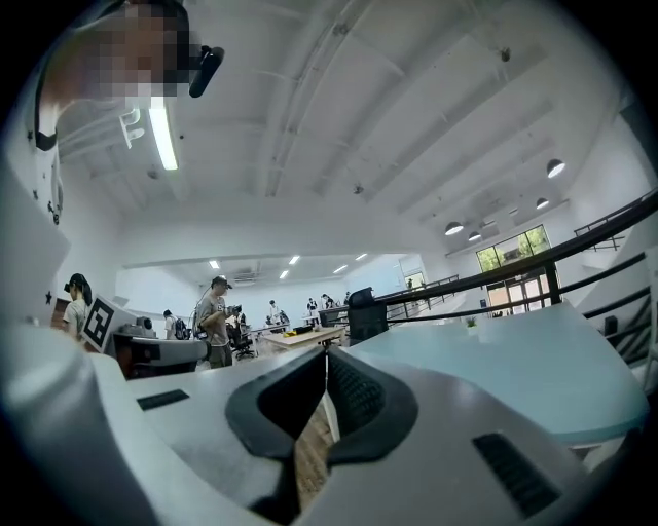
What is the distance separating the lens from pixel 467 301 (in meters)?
5.491

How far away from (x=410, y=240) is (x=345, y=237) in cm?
265.9

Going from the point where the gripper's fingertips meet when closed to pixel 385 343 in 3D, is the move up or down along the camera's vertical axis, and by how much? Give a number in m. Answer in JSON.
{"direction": "down", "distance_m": 0.426}

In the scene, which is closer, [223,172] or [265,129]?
[265,129]

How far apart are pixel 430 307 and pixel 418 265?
1.474 metres

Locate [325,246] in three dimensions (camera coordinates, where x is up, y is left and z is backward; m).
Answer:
(0.435, 0.080, -3.210)

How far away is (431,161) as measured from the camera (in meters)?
2.839

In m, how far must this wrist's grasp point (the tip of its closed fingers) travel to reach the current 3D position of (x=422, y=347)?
0.791

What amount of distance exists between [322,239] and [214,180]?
2340 mm

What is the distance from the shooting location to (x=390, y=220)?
4.473 m

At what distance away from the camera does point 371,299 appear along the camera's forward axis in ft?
4.422

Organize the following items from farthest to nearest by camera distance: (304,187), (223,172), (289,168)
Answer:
1. (304,187)
2. (289,168)
3. (223,172)

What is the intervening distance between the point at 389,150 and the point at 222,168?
3.118 m

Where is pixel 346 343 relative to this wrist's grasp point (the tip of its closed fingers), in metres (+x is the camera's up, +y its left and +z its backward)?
(-0.718, -0.185, -1.346)

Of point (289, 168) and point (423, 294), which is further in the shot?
point (289, 168)

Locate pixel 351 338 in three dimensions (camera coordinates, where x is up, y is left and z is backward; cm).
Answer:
(-73.1, -22.3, -148.5)

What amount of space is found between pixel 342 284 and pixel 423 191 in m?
4.124

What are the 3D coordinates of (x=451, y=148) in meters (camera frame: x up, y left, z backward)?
(2.642, -2.731, -2.396)

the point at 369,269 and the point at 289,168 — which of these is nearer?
the point at 289,168

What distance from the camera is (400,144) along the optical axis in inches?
96.83

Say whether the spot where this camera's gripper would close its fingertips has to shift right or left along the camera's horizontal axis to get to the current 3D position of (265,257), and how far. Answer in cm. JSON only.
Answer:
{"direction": "left", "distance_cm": 113.8}

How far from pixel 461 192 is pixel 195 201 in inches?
270.00

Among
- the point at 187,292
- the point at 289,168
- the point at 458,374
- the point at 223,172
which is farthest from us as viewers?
the point at 187,292

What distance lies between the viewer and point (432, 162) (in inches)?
112.90

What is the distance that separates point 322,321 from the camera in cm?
259.2

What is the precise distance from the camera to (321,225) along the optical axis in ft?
10.702

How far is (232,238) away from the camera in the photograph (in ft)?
7.739
